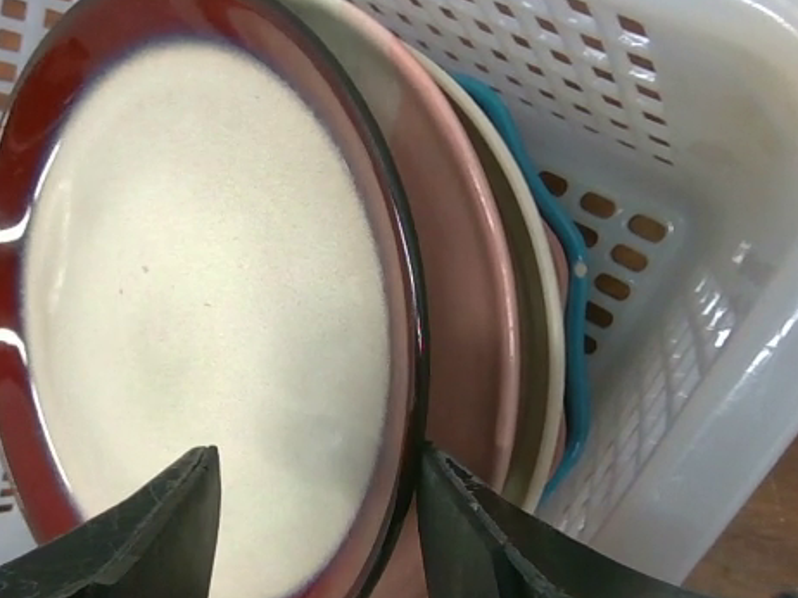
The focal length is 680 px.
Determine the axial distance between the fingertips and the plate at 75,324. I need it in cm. 8.6 cm
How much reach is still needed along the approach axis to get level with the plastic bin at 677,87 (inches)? 1.5 in
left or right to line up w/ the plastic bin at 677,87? right
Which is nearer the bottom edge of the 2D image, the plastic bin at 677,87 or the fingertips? the fingertips
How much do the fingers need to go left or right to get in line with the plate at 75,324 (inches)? left by 3.4 in
